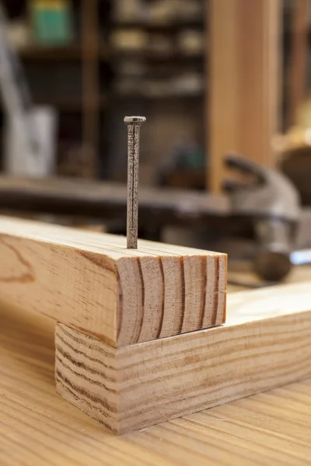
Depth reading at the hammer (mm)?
823 mm
